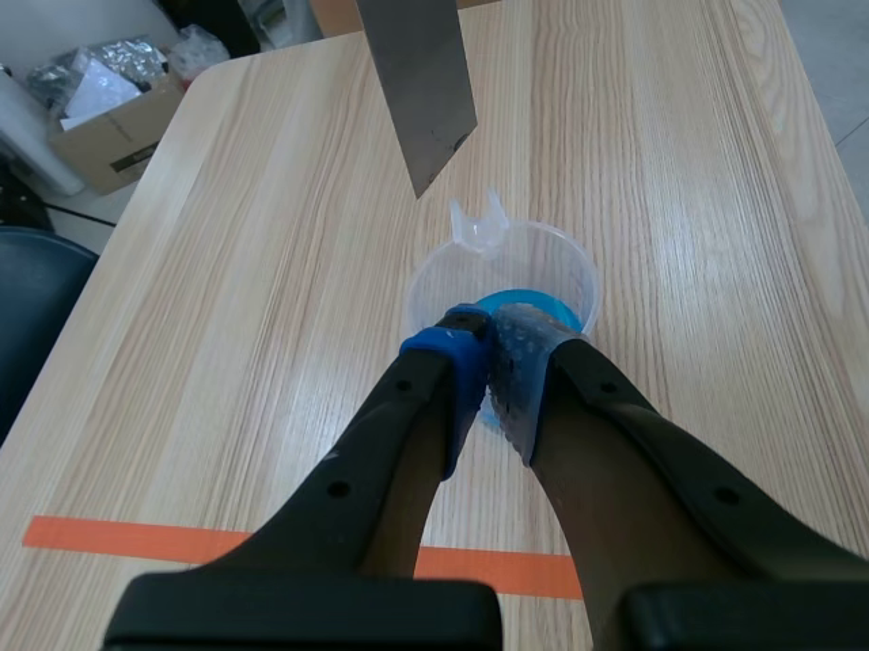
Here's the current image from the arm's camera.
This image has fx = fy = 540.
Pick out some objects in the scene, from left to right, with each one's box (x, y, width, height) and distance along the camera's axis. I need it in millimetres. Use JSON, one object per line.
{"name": "dark chair", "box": [0, 226, 98, 219], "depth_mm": 467}
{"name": "orange tape strip", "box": [23, 515, 558, 84], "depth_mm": 266}
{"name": "clear plastic bag", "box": [26, 37, 141, 77], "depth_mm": 1859}
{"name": "cardboard box", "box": [49, 75, 134, 119], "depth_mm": 1857}
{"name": "clear plastic bag", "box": [168, 24, 61, 61], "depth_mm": 1909}
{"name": "clear plastic cup", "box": [406, 191, 196, 144], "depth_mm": 288}

